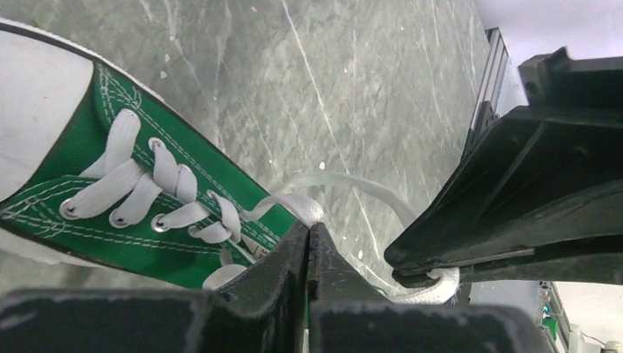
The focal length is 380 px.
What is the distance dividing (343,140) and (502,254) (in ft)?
0.754

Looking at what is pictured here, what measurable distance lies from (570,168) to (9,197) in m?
0.202

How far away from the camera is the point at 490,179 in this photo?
0.151m

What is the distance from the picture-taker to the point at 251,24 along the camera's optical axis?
0.911 ft

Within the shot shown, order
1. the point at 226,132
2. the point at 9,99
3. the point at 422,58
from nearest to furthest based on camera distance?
the point at 9,99 < the point at 226,132 < the point at 422,58

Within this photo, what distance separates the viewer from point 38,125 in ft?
0.473

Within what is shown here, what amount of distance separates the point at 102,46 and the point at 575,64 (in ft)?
0.725

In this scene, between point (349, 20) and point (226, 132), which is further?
point (349, 20)

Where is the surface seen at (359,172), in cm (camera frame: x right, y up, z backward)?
(4.6, 0.3, -36.1)

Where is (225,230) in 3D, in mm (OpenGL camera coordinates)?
(-39, -25, -176)

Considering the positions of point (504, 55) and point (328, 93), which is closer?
point (328, 93)

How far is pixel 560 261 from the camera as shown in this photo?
0.119 m

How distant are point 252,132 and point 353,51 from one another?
154 mm

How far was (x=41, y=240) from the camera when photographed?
0.153 meters

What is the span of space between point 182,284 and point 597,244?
17.7 centimetres

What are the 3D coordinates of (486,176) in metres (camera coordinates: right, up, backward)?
(0.072, 0.000, -0.153)

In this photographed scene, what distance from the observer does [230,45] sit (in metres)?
0.263

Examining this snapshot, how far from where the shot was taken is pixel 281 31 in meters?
0.299

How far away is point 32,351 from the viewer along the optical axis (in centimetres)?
3.2

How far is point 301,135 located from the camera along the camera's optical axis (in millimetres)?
307

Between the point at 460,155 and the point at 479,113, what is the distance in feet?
0.376

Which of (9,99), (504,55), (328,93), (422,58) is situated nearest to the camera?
(9,99)

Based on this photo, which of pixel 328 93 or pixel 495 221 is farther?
pixel 328 93
